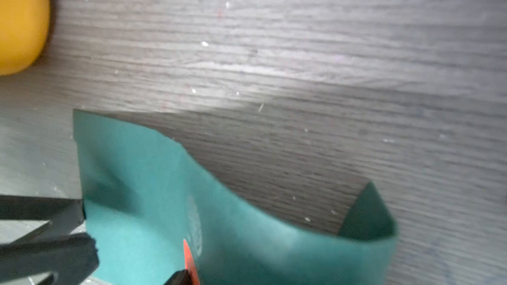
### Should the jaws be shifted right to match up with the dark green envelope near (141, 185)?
Nope

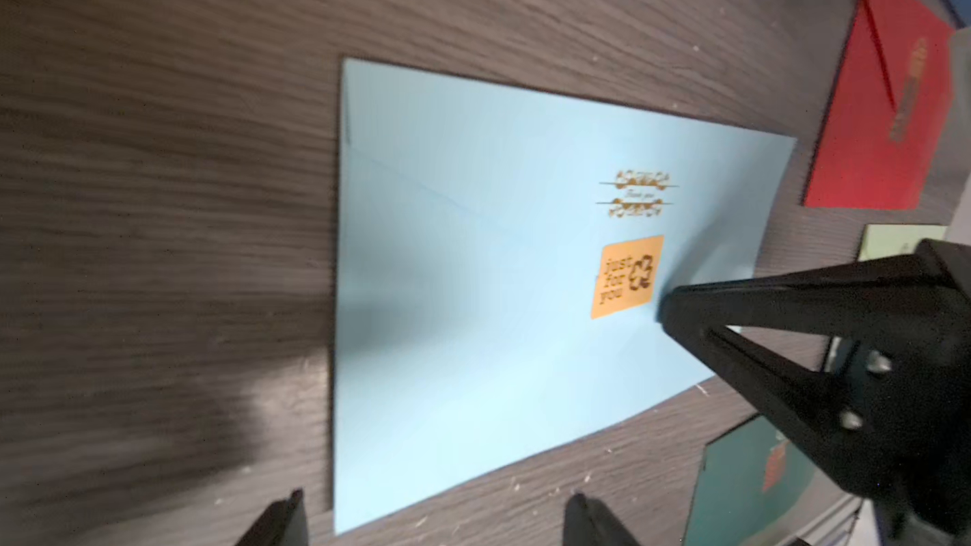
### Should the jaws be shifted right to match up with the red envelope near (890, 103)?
Yep

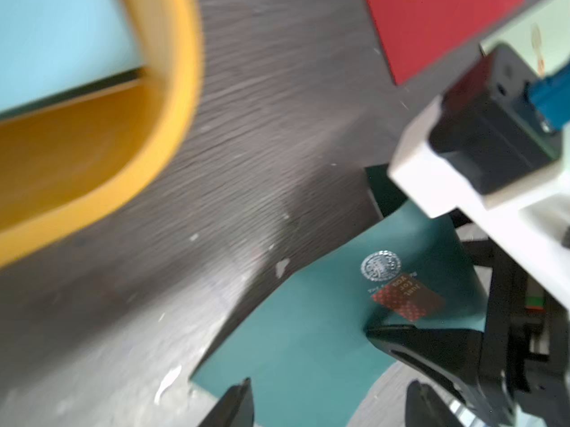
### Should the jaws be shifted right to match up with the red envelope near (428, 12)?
Yep

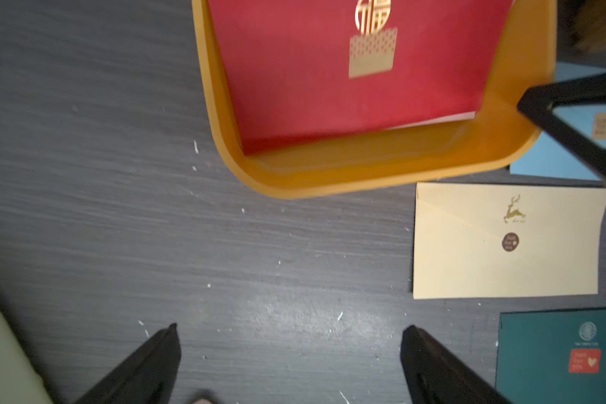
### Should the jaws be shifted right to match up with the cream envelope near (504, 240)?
Yep

